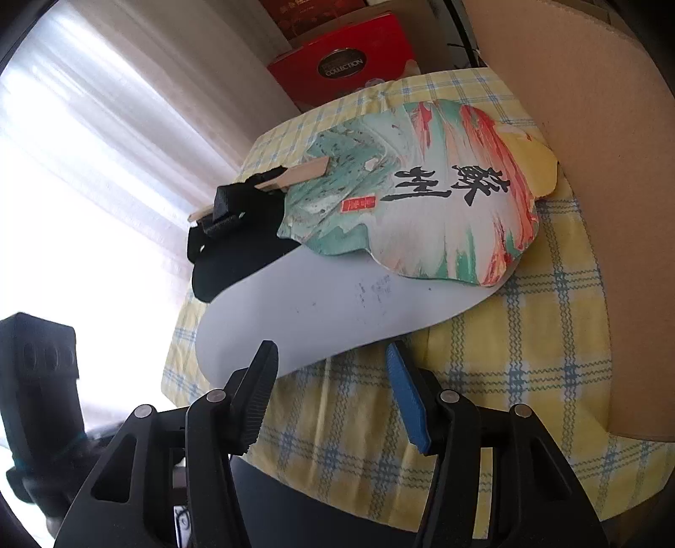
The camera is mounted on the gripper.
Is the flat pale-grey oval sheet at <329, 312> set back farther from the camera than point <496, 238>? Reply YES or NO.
YES
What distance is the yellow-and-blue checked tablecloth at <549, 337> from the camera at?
8.8 cm
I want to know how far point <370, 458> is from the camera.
10.4 cm
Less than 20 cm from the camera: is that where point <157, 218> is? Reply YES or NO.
NO
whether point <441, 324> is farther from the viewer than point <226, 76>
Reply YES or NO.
NO
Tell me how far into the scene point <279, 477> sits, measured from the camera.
12.1 cm
